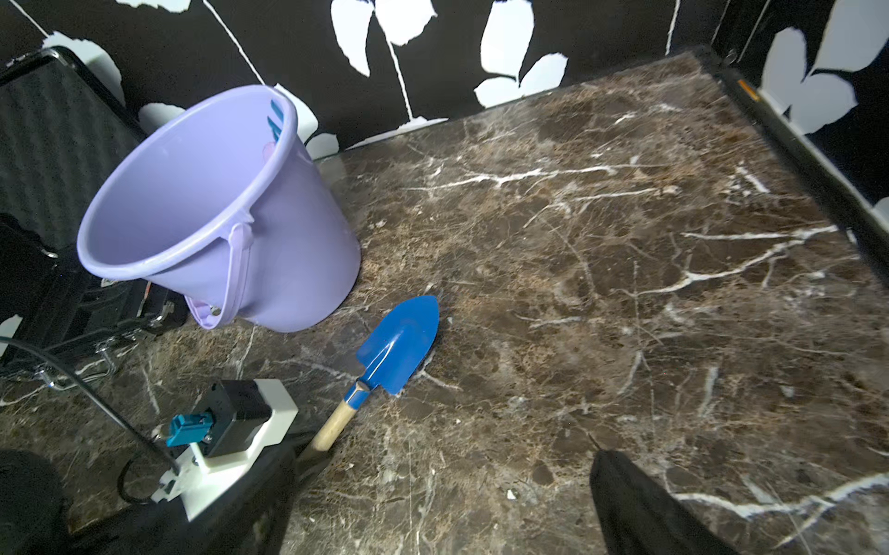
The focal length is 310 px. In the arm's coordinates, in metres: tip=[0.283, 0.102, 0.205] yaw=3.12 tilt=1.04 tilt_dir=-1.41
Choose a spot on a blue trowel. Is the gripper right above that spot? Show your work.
Blue trowel: pixel (393, 351)
Spot straight below the gripper: (509, 480)
Gap right in the picture ≈ -0.094 m
Gap up in the picture ≈ 0.096 m
Picture right, in the arm's axes = (cos(yaw), sin(yaw)) = (cos(3.12), sin(3.12)) = (-1.000, 0.022)
Picture up, in the arm's axes = (-sin(yaw), cos(yaw)) = (-0.022, -1.000)
Move = gap right × picture right + gap up × picture up = -0.094 × (-1.000, 0.022) + 0.096 × (-0.022, -1.000) = (0.092, -0.098) m
Target = tip + move = (0.283, 0.102) + (0.092, -0.098) = (0.375, 0.004) m
Distance to move = √(0.092² + (-0.098)²) = 0.134 m
Lined up (within 0.02 m)? 0.134 ≥ 0.02, so no
